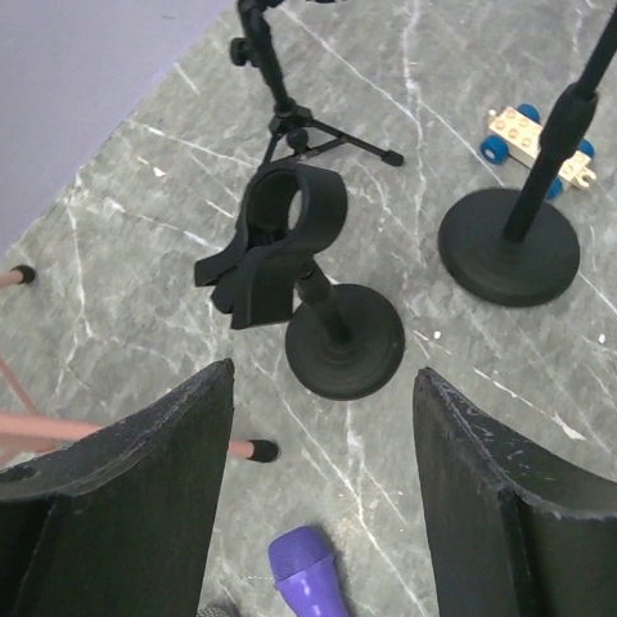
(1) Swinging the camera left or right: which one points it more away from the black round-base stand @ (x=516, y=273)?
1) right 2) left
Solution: 2) left
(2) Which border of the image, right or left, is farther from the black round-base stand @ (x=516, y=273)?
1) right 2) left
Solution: 2) left
